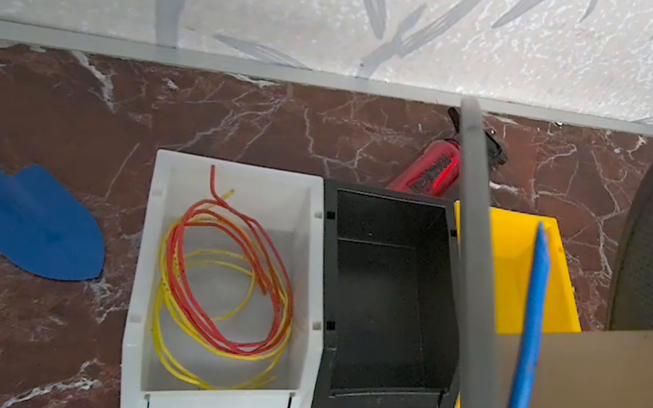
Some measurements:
Looking through the camera, point (216, 195) is about 453 millimetres away.
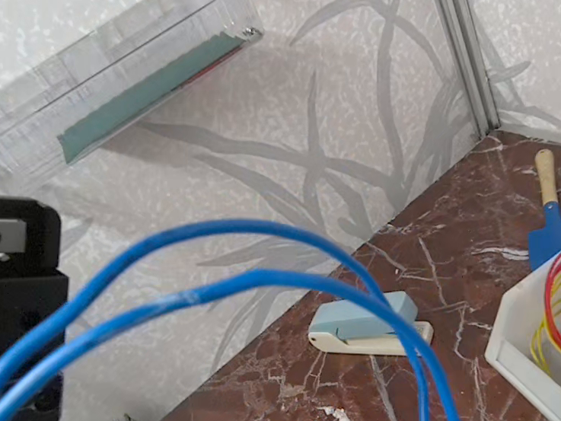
Looking through the camera, point (442, 330) is about 563 millimetres away.
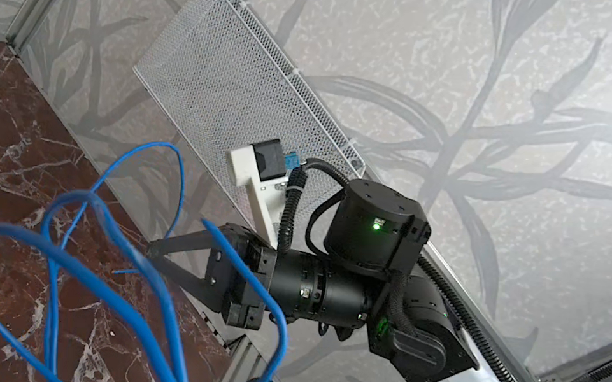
Looking through the camera, point (273, 167) is about 372 millimetres away.
